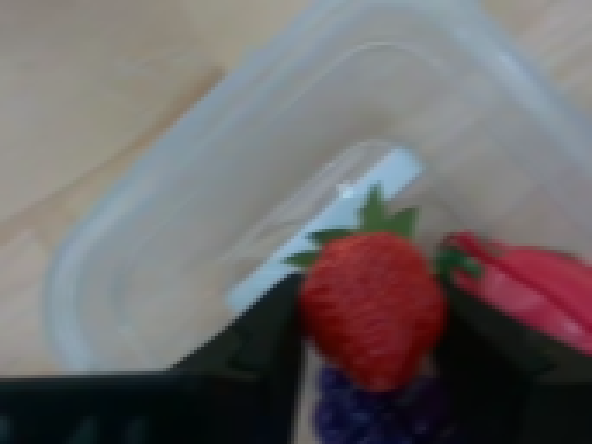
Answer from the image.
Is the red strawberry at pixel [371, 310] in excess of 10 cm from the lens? No.
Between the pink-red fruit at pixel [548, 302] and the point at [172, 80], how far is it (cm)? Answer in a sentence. The vector from the point at [172, 80] to the pink-red fruit at pixel [548, 302] has a length of 13.8 cm.
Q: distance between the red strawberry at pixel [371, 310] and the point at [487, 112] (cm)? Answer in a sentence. The distance from the red strawberry at pixel [371, 310] to the point at [487, 112] is 9.1 cm.
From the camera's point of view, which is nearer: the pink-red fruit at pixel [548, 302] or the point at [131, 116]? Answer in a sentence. In this photo, of the pink-red fruit at pixel [548, 302] and the point at [131, 116], the one closer to the camera is the pink-red fruit at pixel [548, 302].
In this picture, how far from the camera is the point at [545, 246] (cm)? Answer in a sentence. The z-distance from the camera to the point at [545, 246] is 12.6 cm.
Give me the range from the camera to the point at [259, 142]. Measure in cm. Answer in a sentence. Looking through the camera, the point at [259, 142] is about 14.1 cm away.
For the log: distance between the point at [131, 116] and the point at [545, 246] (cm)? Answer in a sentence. As the crow flies, the point at [131, 116] to the point at [545, 246] is 15.1 cm.
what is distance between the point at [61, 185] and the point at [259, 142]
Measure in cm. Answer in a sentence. Taking depth into account, the point at [61, 185] and the point at [259, 142] are 7.4 cm apart.
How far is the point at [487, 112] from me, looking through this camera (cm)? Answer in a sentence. The picture puts the point at [487, 112] at a depth of 12.9 cm.
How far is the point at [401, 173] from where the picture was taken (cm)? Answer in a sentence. In camera coordinates, the point at [401, 173] has a depth of 13.4 cm.
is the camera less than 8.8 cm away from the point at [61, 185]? No.
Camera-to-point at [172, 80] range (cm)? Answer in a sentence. The depth at the point at [172, 80] is 14.6 cm.
